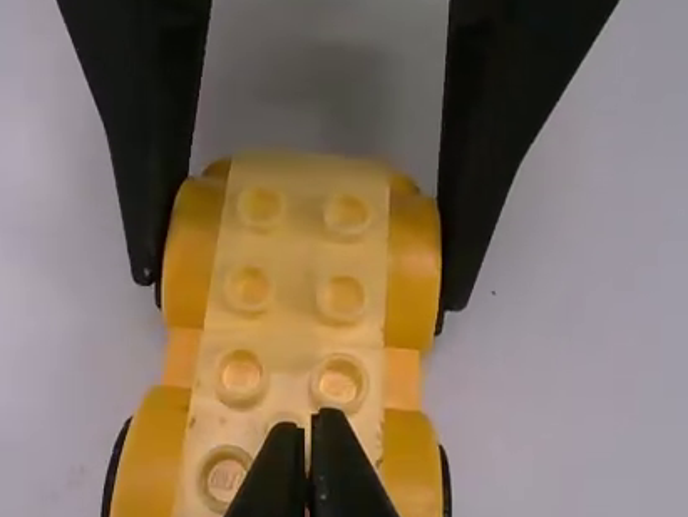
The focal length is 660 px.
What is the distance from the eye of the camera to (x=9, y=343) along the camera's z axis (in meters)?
0.146

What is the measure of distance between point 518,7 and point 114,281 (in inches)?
4.23

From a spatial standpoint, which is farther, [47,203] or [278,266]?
[47,203]

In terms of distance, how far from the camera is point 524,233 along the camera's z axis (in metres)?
0.168

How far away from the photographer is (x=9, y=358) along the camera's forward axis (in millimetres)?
145

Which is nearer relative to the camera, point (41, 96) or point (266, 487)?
point (266, 487)

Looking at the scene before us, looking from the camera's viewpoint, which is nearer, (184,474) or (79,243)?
(184,474)

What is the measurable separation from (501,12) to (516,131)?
0.067 feet

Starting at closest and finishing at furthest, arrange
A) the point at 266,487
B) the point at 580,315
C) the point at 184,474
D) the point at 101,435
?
1. the point at 266,487
2. the point at 184,474
3. the point at 101,435
4. the point at 580,315

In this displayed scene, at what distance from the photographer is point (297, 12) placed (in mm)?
192

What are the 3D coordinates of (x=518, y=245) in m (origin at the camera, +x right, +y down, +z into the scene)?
(0.043, -0.004, 0.167)

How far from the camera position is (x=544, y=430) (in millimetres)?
149

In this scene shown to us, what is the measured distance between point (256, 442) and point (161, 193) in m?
0.051

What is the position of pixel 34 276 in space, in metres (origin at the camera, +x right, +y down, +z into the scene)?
(-0.074, 0.004, 0.153)

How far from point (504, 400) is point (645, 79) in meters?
0.107

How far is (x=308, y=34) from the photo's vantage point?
189 mm

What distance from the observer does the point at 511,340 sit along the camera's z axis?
0.157 m

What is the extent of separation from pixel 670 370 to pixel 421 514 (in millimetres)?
80

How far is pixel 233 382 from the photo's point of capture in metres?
0.111

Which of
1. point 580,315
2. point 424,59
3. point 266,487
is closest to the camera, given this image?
point 266,487

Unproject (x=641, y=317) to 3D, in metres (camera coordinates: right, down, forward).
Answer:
(0.071, 0.014, 0.162)

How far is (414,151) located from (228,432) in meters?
0.096

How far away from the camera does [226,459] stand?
0.107 m
